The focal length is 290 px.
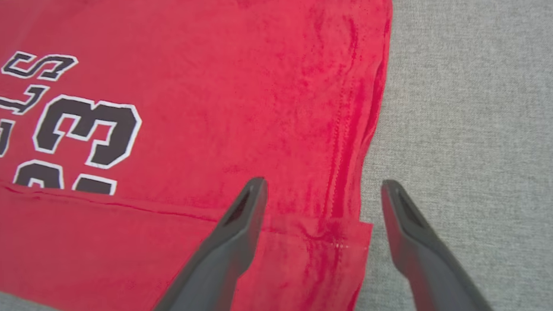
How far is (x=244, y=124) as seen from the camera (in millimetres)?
173

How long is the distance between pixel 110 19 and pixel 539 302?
317mm

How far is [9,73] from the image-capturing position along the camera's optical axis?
0.239 meters

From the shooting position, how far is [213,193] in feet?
0.533

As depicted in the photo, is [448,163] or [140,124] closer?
[448,163]

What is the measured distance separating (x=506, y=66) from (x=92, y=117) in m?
0.253

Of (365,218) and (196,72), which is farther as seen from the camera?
(196,72)

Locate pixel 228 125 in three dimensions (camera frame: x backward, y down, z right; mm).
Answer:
(-176, -17, -28)

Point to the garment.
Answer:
(218, 66)

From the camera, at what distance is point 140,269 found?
0.512 ft

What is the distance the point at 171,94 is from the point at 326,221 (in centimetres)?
12.6

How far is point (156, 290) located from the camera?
5.89 inches

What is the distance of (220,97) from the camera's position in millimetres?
185

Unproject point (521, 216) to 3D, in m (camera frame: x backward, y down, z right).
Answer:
(-0.123, 0.029, 0.115)

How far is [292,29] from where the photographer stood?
191 mm

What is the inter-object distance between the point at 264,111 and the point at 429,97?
9.4cm

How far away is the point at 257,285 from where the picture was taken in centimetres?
13.9
